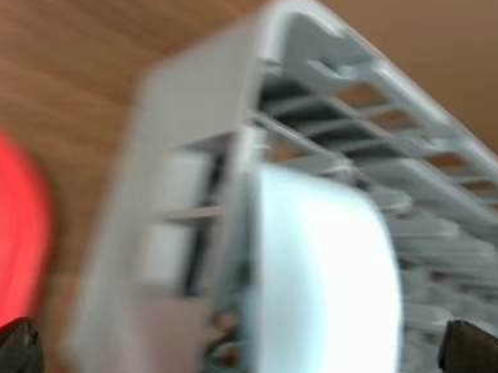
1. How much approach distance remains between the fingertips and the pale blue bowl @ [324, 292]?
35 mm
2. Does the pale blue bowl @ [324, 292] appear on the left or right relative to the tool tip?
right
